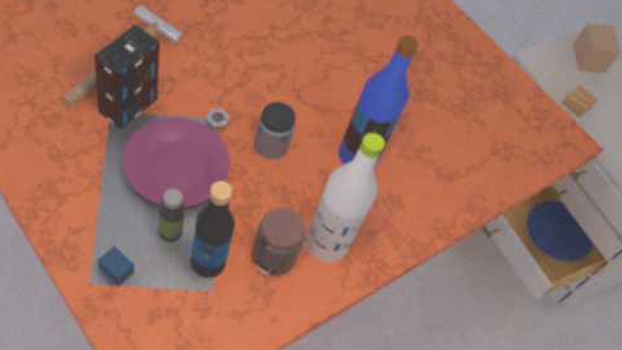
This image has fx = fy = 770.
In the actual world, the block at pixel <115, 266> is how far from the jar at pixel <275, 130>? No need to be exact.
about 0.4 metres
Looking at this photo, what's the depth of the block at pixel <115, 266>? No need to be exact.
about 1.2 metres
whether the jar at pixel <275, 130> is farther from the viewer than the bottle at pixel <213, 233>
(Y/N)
Y
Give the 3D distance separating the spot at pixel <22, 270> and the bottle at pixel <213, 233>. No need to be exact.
about 1.0 metres
